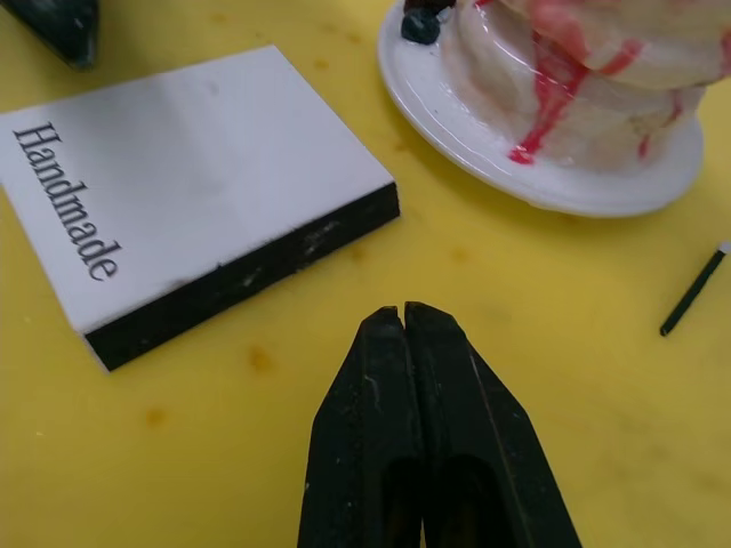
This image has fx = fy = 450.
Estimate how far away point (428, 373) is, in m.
0.071
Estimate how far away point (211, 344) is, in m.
0.110
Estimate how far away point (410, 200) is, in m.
0.142
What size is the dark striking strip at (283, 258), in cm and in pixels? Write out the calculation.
True size: about 8.6 cm
Edge pixels: (97, 353), (398, 201)
Size in the image = sqrt((398 - 97)^2 + (353 - 201)^2) = 337 px
